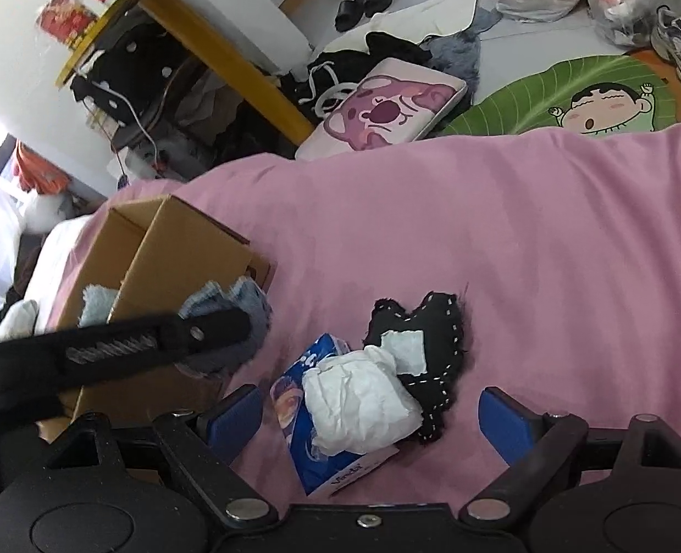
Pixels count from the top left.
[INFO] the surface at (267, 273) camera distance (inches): 11.4
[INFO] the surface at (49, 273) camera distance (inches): 34.8
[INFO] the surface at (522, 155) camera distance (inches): 7.7
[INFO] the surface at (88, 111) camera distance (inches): 48.1
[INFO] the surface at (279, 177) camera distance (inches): 12.9
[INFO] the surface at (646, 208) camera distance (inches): 5.5
